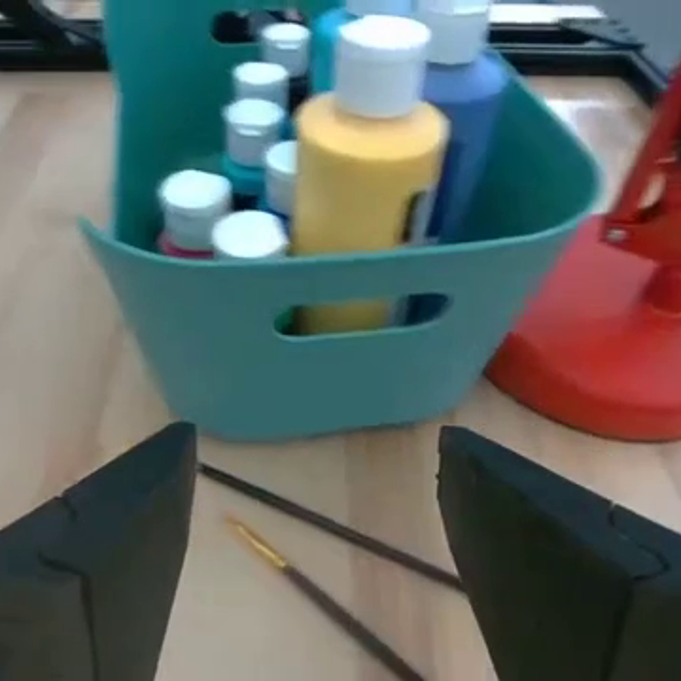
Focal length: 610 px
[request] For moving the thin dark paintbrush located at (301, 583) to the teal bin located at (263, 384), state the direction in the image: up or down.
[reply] up
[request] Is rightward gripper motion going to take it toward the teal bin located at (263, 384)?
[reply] No
